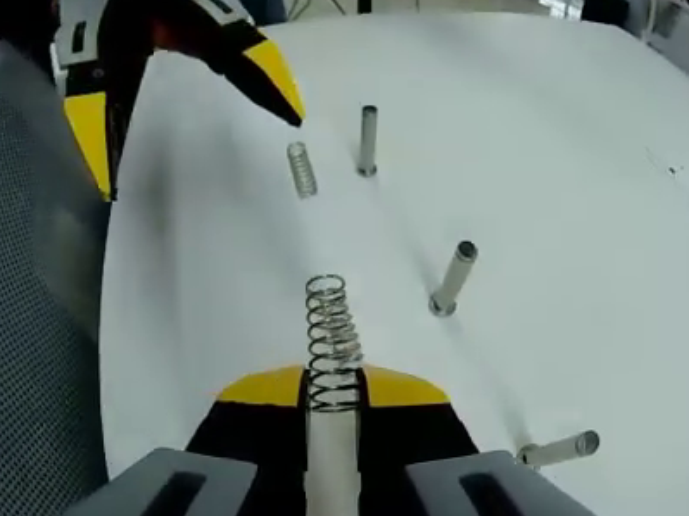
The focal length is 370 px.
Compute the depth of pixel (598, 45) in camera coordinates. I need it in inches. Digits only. 22.1
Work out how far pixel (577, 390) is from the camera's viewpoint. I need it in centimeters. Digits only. 18.3
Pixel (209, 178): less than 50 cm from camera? Yes.
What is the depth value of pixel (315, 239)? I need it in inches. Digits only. 9.9
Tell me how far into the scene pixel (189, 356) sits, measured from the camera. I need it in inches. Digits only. 7.8
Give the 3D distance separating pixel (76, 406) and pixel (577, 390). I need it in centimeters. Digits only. 32.5
